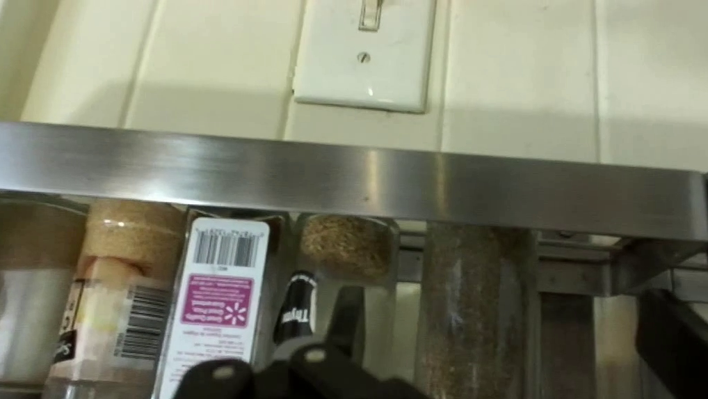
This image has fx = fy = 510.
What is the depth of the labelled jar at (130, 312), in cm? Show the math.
Real size ≈ 3.6 cm
Edge pixels: (68, 301), (166, 319)
Size in pixels = √((166 − 68)² + (319 − 301)²) = 100 px
Distance from the camera = focal length × real size / size in pixels = 510 × 3.6 / 100 = 18.4 cm
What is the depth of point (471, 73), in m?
0.276
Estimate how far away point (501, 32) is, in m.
0.284
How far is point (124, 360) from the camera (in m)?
0.187
